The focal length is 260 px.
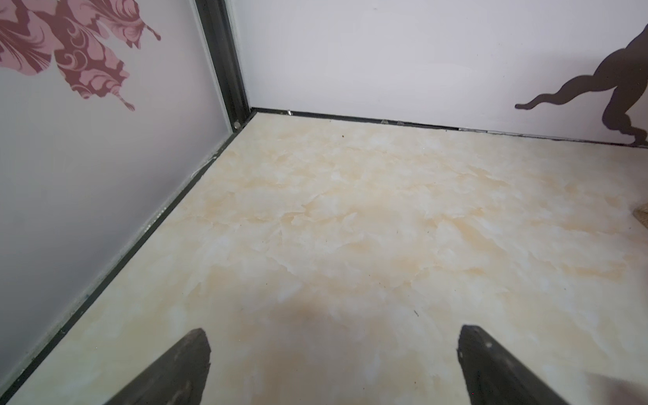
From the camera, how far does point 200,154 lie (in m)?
0.403

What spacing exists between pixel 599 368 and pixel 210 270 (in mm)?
292

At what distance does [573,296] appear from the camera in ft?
0.675

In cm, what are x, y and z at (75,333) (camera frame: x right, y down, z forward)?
(-17.8, 8.8, 19.4)

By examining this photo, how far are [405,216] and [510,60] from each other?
0.283 m

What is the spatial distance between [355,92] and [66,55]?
1.130ft

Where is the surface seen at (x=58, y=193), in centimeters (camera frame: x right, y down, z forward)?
(-24.1, -0.8, 24.4)

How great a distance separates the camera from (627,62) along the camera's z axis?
0.331 metres

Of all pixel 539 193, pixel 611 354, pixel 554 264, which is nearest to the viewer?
pixel 611 354

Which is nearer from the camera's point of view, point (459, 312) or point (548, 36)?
point (459, 312)

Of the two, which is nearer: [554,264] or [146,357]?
[146,357]

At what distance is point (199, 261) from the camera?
0.234 metres

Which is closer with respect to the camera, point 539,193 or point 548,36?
point 539,193

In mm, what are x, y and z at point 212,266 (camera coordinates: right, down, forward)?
(-96, 52, 230)

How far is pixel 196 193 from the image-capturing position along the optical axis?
29.3cm

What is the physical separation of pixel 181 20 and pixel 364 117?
0.293 meters

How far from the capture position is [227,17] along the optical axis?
1.307 ft

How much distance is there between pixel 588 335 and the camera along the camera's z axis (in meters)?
0.186

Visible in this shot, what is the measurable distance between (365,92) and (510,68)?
207 mm

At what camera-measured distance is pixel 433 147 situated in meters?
0.351

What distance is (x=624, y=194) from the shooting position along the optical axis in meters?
0.285

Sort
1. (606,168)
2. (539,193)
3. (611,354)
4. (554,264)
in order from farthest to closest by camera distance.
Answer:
(606,168) > (539,193) > (554,264) > (611,354)

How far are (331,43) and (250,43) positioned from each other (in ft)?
0.437
